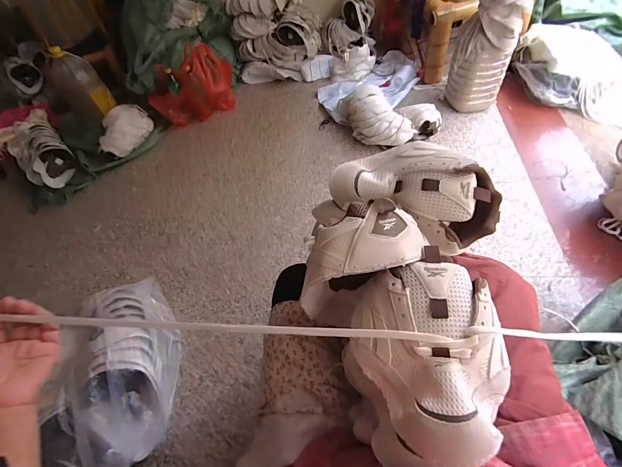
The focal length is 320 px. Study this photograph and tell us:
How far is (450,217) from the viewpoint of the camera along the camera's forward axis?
0.373m

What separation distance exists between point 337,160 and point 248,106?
2.169 feet

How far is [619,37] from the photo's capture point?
132.6cm

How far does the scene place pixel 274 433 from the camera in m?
0.394

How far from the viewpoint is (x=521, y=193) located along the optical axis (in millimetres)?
1074

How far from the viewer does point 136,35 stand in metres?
1.468

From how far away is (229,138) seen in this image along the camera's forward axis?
4.772ft

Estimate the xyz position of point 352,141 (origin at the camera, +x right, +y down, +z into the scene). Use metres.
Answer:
(0.175, -0.388, 1.328)

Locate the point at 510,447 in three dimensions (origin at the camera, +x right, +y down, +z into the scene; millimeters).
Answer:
(218, 234, 346)

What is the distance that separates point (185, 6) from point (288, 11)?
0.513 meters

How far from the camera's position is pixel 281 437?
386 mm

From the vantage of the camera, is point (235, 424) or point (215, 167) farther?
point (215, 167)

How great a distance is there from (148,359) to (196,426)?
20.4 centimetres

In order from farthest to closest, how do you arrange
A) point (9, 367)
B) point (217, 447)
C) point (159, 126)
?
point (159, 126)
point (217, 447)
point (9, 367)

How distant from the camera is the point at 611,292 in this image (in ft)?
2.265

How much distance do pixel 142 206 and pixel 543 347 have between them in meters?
1.301

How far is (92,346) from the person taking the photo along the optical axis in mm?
708

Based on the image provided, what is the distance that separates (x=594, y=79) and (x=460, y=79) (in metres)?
0.529

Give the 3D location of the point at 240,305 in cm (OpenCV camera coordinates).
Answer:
(-21.1, 21.5, 94.7)

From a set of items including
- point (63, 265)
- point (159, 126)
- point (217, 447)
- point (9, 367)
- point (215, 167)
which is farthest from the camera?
point (159, 126)

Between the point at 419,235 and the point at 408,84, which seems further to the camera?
the point at 408,84

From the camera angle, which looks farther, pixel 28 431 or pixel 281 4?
pixel 281 4

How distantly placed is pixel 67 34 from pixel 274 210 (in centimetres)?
162.2
